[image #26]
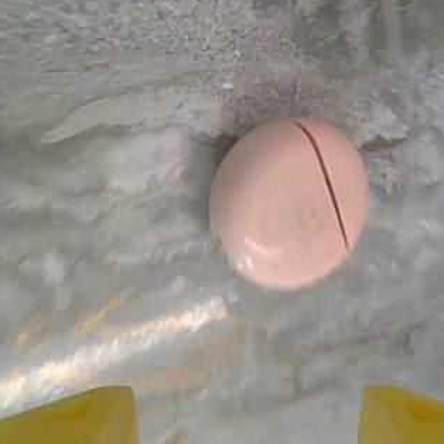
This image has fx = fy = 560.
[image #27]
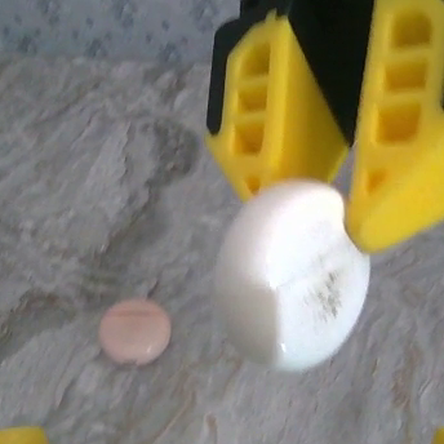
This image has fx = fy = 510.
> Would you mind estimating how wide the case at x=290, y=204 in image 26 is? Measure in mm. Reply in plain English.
Approximately 48 mm.
